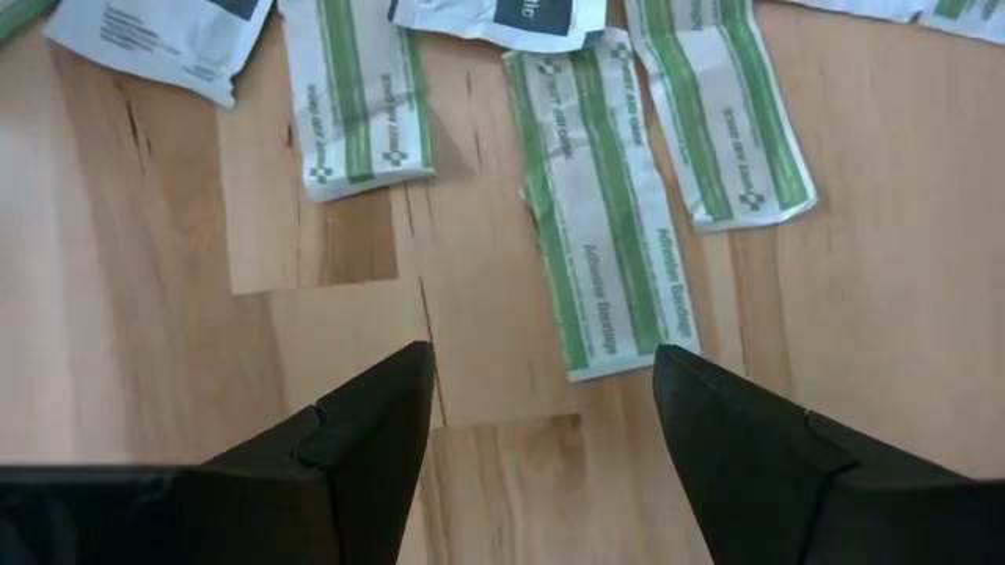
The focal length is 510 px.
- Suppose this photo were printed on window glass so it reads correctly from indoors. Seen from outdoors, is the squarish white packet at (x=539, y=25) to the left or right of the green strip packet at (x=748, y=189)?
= right
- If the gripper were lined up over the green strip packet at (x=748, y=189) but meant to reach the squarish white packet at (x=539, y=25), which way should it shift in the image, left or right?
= left
